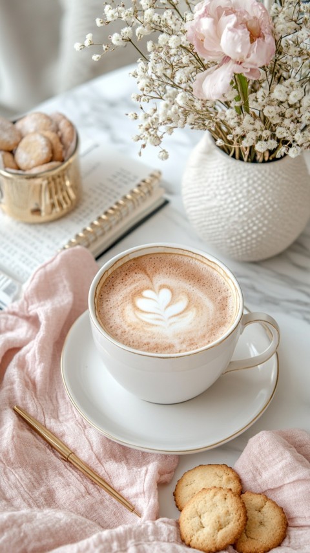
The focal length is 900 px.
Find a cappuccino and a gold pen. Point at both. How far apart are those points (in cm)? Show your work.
Cappuccino: pixel (166, 303), depth ≈ 63.0 cm
Gold pen: pixel (72, 457), depth ≈ 60.1 cm
Difference in the image plane ≈ 12.0 cm
Depth difference = 63.0 - 60.1 = 2.9 cm
Total distance = sqrt(difference in the image plane^2 + depth difference^2) = sqrt(12.0^2 + 2.9^2) = 12.3 cm
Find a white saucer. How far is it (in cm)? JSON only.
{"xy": [174, 418], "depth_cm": 61.9}
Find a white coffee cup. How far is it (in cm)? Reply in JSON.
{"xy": [181, 364], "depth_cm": 58.0}
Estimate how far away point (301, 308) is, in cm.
71.5
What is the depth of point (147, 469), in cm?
58.8
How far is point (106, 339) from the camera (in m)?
0.592
